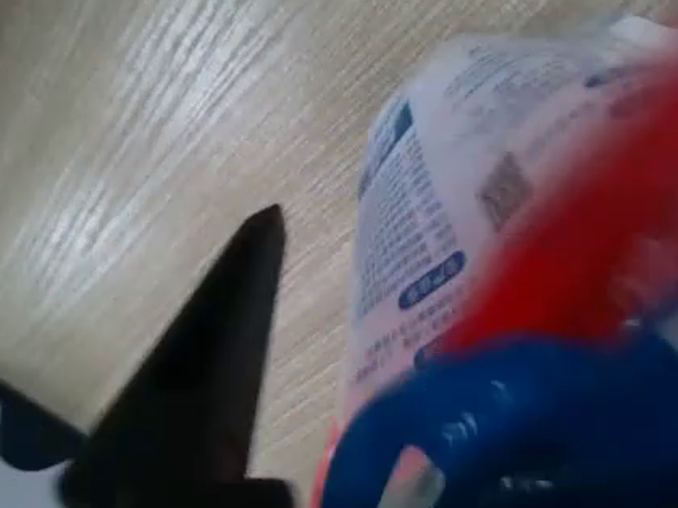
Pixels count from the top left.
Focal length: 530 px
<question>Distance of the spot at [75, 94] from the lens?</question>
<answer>0.223 metres</answer>
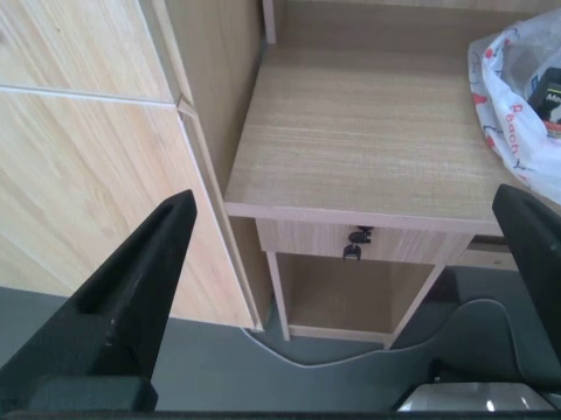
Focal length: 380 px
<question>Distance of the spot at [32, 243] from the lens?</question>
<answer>0.763 metres</answer>
